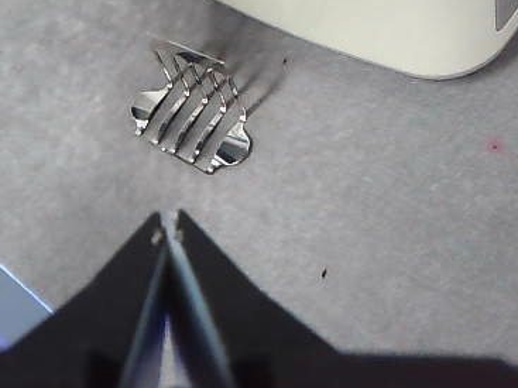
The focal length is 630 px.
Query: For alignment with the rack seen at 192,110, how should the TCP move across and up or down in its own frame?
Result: 1.9 cm to the right, 11.6 cm down
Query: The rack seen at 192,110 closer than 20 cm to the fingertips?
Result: no
